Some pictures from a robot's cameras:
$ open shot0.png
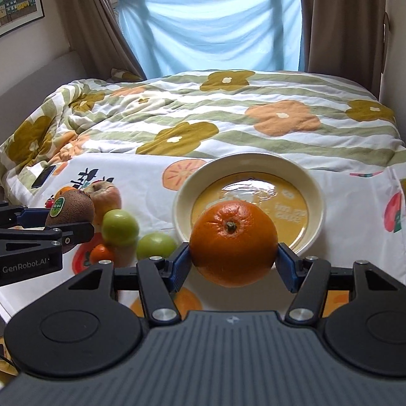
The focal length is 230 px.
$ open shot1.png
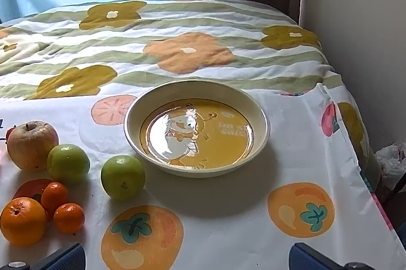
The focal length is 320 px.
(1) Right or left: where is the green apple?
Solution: left
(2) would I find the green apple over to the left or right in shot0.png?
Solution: left
